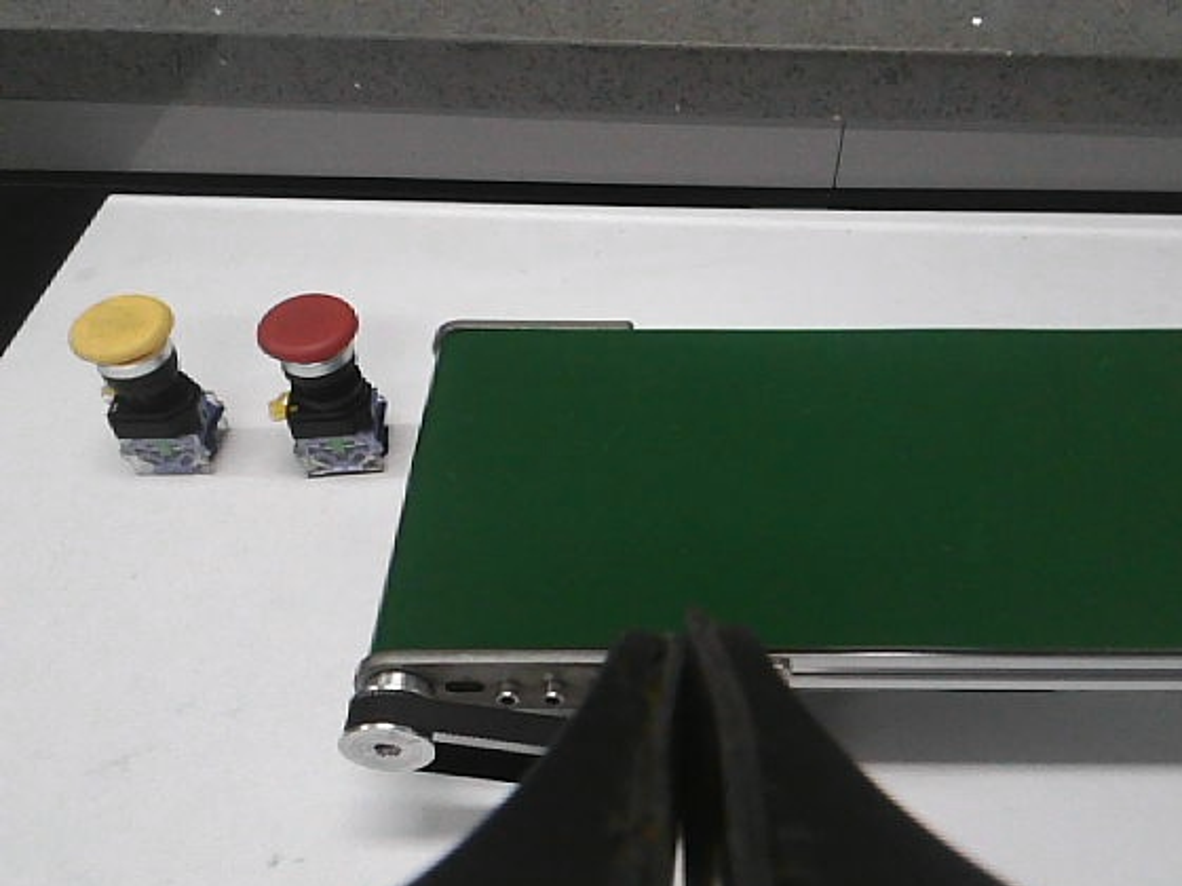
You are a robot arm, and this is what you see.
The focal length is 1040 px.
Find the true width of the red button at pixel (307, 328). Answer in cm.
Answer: Maybe 3.7 centimeters.
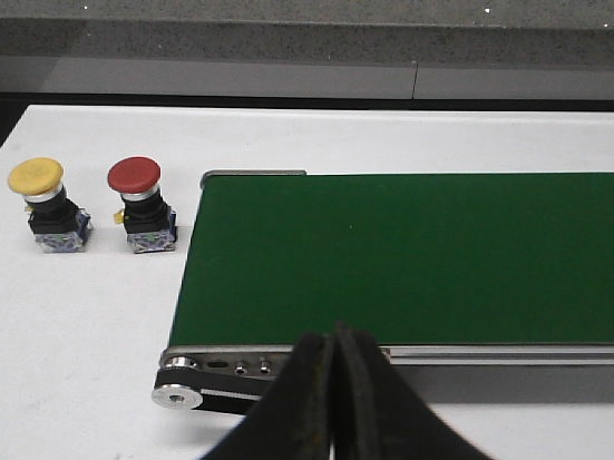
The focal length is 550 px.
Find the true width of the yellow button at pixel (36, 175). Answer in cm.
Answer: Maybe 3.7 centimeters.
